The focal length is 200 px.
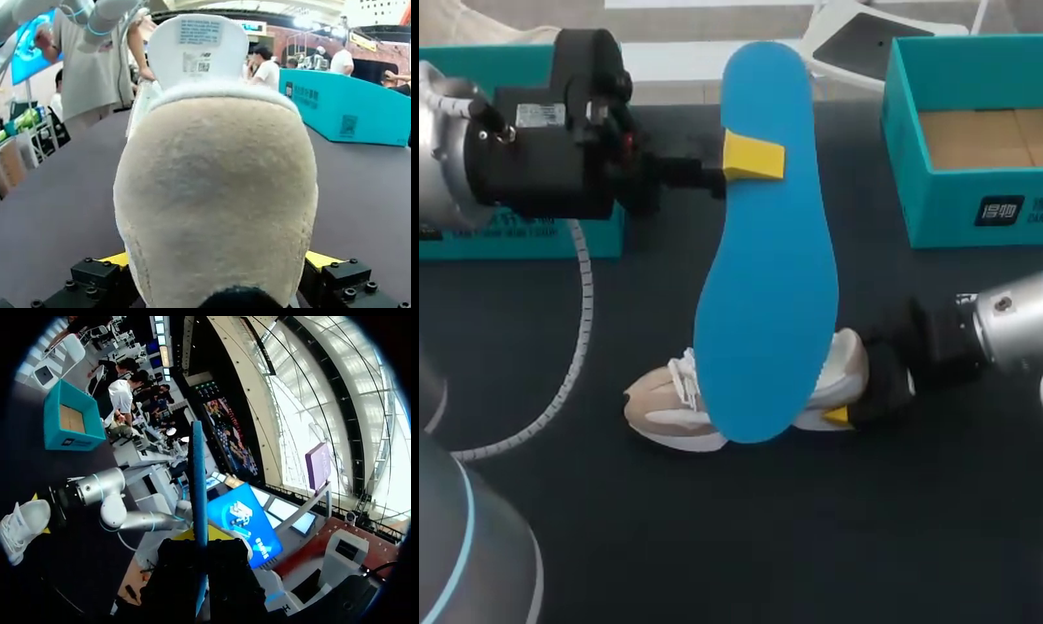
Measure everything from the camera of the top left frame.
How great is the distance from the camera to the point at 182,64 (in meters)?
0.14

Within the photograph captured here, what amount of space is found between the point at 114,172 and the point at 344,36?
6515 millimetres

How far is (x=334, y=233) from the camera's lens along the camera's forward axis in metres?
0.14

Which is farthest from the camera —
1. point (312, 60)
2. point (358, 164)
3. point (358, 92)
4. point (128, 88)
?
point (312, 60)

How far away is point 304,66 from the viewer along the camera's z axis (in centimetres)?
400.5

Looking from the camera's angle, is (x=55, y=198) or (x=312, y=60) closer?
(x=55, y=198)

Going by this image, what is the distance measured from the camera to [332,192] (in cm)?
19.2

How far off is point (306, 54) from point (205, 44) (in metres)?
6.23

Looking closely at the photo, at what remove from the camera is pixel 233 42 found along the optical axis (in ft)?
0.43

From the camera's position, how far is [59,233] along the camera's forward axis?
6.12 inches

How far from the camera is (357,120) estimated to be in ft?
1.03

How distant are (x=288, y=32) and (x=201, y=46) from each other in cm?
646.2

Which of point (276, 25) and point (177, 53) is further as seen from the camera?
point (276, 25)

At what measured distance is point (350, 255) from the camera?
11.3cm

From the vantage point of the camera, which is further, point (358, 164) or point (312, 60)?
point (312, 60)

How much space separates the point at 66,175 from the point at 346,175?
0.44 m

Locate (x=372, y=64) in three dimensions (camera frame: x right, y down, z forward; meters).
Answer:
(4.659, -2.847, 3.725)

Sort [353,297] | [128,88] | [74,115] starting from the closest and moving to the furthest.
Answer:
[353,297]
[74,115]
[128,88]

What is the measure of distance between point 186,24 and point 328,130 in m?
0.35

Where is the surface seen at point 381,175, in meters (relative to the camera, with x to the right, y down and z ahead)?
(0.278, 0.022, 0.219)

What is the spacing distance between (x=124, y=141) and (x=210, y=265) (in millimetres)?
395

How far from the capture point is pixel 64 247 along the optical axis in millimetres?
140

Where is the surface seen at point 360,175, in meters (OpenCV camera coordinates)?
(0.227, 0.024, 0.221)
